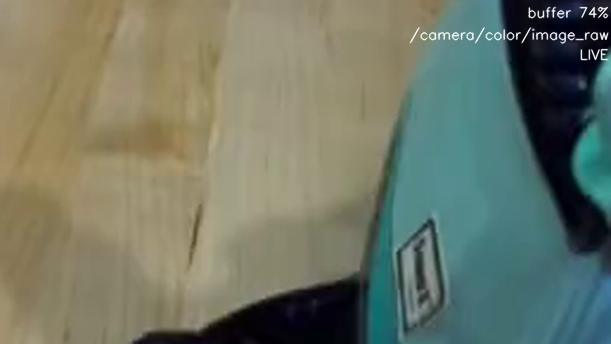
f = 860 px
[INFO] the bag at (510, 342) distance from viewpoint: 20.9 cm.
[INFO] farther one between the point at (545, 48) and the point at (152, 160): The point at (152, 160).
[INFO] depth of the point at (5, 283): 28.7 cm.
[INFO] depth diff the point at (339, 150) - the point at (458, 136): 13.2 cm.
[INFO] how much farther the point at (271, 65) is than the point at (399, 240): 15.6 cm.
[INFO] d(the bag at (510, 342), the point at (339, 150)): 15.1 cm.
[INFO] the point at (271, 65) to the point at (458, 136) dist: 17.5 cm.
